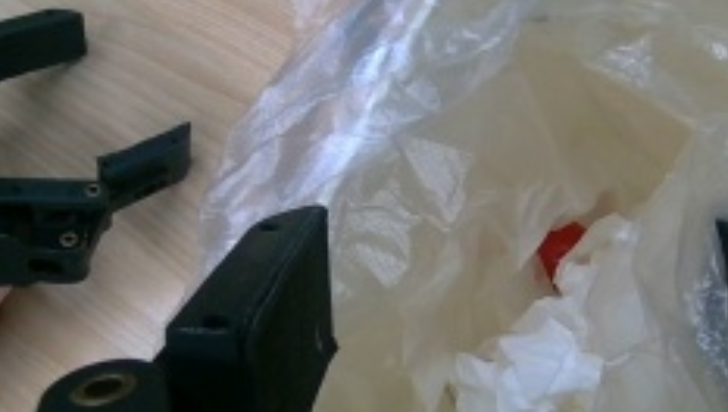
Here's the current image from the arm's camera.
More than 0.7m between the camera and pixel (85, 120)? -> No.
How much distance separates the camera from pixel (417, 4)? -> 0.119m.
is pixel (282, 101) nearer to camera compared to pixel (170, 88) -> Yes.
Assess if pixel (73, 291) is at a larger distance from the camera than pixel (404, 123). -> Yes.
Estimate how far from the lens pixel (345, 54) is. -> 0.122m.
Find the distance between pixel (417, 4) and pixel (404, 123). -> 0.021m.
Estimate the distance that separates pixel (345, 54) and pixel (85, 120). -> 0.231m.
